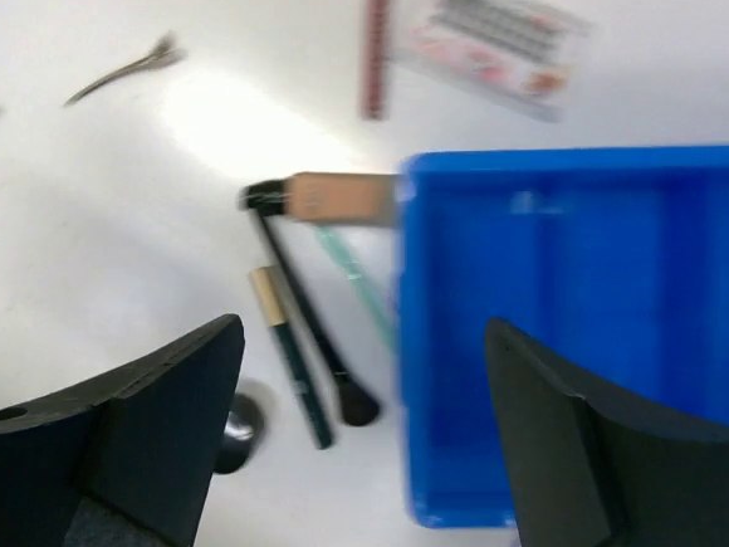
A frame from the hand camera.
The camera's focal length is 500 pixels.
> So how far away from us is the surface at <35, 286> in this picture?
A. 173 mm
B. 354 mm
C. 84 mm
B
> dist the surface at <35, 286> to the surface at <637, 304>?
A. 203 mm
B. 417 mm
B
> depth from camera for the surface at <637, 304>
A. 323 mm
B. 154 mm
A
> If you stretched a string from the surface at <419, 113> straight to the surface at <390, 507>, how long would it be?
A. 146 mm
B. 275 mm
B
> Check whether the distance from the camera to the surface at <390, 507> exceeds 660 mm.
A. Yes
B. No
B
